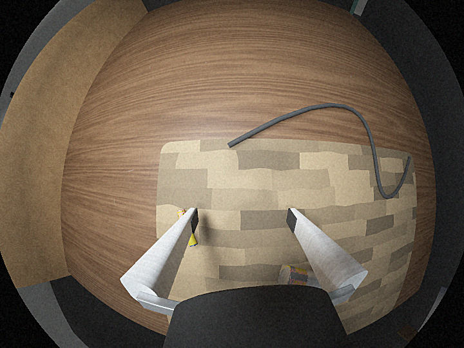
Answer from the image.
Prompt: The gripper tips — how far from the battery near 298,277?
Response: Approx. 0.090 m

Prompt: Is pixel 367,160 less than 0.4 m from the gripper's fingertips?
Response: Yes

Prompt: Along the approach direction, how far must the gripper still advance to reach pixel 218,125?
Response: Approx. 0.062 m

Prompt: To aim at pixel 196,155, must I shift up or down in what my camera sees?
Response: Up

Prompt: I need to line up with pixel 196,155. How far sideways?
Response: Left 0.056 m

